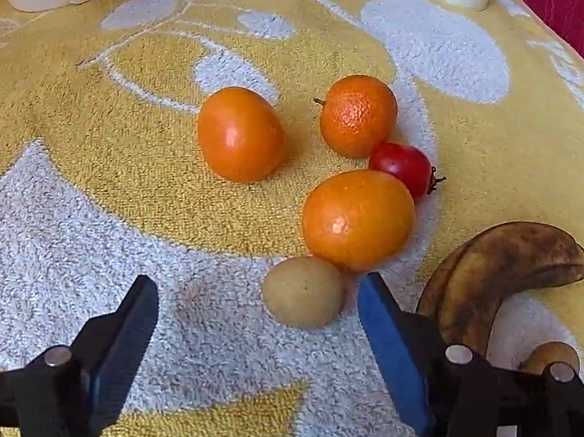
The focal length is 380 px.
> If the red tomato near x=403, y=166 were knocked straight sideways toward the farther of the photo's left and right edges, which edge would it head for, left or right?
left
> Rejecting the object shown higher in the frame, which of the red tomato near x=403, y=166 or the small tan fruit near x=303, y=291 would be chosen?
the small tan fruit
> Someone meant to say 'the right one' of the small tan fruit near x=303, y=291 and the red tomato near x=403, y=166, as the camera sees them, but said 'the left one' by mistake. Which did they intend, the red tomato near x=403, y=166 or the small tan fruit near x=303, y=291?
the red tomato
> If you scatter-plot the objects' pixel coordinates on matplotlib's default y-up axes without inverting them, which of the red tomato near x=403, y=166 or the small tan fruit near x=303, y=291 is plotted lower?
the red tomato
